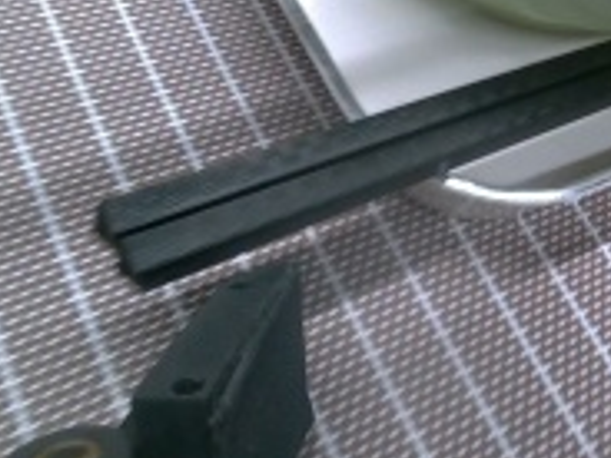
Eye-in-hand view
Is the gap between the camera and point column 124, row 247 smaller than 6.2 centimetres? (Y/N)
N.

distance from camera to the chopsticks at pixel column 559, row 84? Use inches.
4.7 inches or so.

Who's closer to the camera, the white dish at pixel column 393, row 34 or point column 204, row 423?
The closer one is point column 204, row 423.

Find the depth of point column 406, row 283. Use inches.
Estimated at 5.0 inches.

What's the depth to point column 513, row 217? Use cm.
13.4 centimetres.

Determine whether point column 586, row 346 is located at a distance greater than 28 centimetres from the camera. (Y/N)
N.

